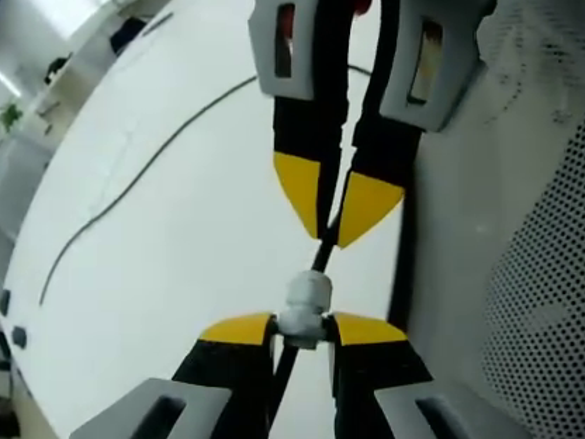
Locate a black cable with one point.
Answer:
(331,239)

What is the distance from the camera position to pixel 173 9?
1000mm

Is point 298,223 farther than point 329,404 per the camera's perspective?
Yes

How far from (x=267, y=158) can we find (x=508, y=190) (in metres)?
0.29

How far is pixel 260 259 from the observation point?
32.4 centimetres

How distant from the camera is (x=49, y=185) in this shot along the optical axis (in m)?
0.72

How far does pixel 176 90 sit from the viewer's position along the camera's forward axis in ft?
1.89

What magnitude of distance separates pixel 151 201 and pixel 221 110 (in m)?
0.19

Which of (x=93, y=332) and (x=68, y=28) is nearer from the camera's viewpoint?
(x=93, y=332)

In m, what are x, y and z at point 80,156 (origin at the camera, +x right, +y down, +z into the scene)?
(-0.603, -0.155, 0.679)

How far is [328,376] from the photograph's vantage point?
246 mm

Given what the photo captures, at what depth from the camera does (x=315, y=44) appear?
0.274ft

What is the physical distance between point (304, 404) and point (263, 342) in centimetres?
20.5

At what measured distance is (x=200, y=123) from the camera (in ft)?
1.56

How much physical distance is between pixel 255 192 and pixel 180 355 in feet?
0.73

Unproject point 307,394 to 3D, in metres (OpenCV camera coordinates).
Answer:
(0.012, 0.165, 0.246)

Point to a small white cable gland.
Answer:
(301,307)

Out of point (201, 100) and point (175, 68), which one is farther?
point (175, 68)

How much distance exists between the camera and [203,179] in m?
0.41
